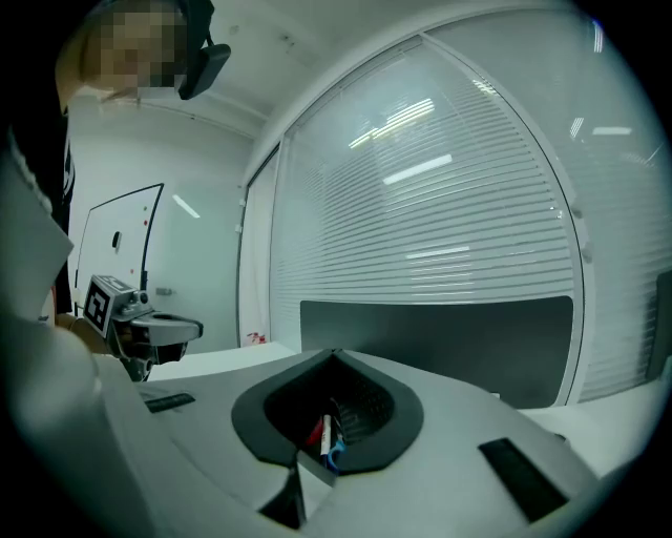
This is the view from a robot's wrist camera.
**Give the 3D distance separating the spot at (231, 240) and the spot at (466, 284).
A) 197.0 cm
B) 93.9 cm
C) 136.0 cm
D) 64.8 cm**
A) 197.0 cm

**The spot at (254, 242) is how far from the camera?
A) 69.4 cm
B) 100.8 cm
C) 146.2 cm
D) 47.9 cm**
C) 146.2 cm

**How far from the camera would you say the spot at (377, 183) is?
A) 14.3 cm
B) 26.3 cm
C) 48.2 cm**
C) 48.2 cm

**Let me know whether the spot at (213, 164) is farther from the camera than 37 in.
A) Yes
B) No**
A) Yes

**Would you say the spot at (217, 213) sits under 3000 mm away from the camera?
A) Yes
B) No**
A) Yes

